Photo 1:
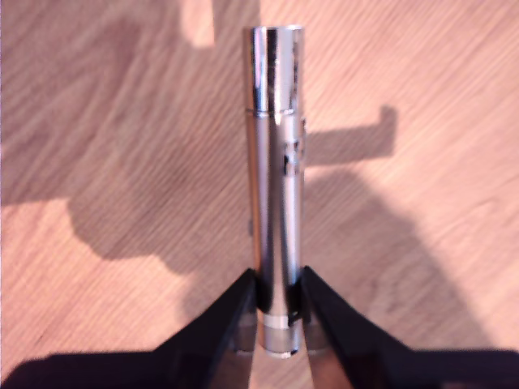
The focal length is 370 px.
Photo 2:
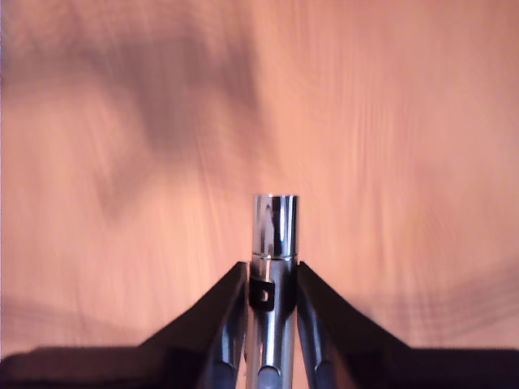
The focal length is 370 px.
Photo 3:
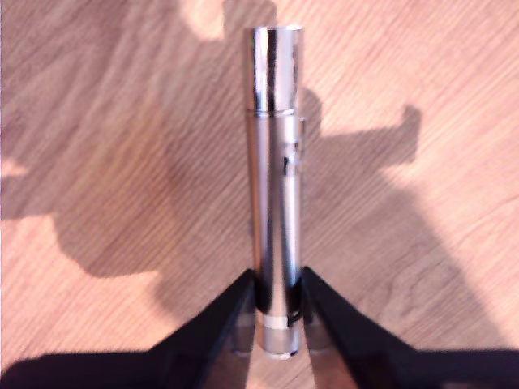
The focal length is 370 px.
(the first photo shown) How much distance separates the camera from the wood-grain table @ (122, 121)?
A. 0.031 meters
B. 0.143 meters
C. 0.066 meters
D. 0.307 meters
B
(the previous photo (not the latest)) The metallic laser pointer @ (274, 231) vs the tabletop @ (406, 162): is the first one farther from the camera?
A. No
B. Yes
A
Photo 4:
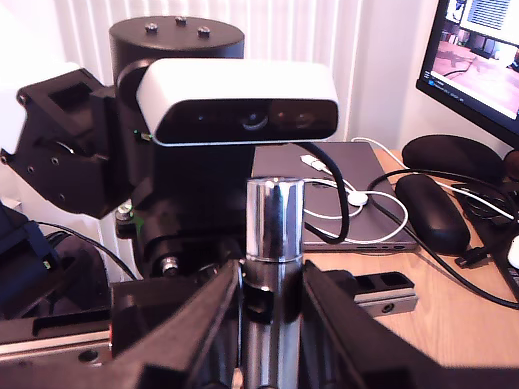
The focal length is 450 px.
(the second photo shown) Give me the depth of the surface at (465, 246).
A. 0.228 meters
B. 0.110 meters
A
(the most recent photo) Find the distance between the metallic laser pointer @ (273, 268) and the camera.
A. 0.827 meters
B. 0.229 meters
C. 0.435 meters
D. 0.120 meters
D
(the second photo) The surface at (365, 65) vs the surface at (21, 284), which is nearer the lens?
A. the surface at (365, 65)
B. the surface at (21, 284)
B
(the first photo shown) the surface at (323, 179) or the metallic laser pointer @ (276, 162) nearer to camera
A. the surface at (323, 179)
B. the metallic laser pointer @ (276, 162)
B
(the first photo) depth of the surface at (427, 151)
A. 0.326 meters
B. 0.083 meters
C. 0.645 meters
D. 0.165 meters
D
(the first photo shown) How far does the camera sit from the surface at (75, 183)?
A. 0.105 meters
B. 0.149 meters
B
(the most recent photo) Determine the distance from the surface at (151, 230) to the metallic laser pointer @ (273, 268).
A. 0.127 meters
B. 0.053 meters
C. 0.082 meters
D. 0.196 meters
C
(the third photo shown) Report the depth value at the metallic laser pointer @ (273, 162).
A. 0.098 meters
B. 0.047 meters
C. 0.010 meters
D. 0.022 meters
A
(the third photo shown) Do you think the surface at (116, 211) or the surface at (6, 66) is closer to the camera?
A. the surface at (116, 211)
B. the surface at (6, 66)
B
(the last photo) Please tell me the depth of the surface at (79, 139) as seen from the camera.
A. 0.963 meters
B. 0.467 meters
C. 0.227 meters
C
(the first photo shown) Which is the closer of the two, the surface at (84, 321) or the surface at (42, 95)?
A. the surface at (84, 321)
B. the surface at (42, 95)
B
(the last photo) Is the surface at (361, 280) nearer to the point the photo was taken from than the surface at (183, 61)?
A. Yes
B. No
B
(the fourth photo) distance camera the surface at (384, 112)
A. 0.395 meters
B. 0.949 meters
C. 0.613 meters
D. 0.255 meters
B
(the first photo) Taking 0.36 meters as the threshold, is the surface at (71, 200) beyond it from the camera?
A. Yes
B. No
B
